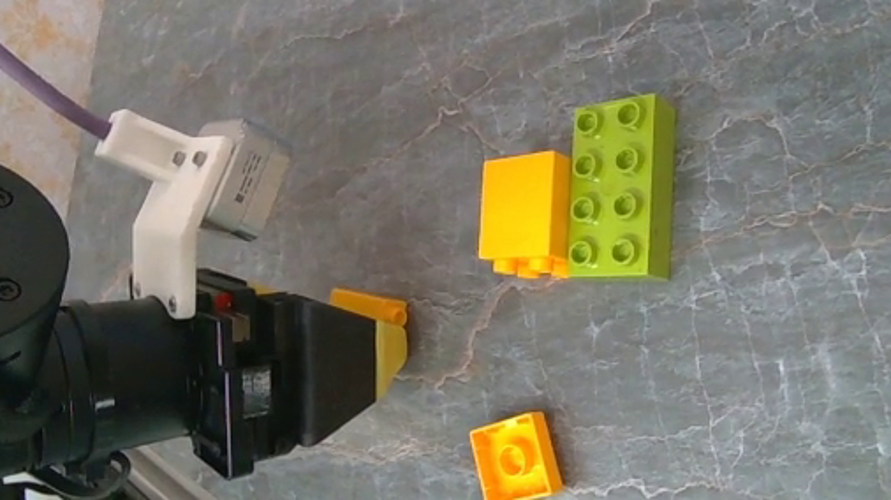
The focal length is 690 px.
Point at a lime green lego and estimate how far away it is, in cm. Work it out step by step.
Position in the image: (622, 192)
Edges: (619, 276), (623, 98)
Size in pixels = √((623 − 619)² + (276 − 98)²) = 178 px
Real size ≈ 6.2 cm
Depth = focal length × real size ÷ size in pixels = 690 × 6.2 ÷ 178 = 24.0 cm
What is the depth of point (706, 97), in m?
0.244
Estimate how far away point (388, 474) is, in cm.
33.1
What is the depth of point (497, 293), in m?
0.297
